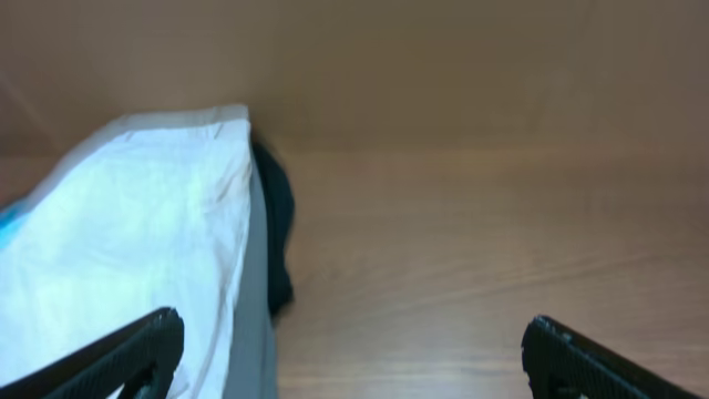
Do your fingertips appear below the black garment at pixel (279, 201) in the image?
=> yes
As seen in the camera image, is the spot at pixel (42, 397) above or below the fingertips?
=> below
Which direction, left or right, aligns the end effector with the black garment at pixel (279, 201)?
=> left
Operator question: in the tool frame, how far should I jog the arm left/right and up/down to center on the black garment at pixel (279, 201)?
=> 104 mm left / 142 mm down
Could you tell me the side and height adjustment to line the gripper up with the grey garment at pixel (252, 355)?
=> 97 mm left / 205 mm down
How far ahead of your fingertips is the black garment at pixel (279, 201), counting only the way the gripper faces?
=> 366 mm
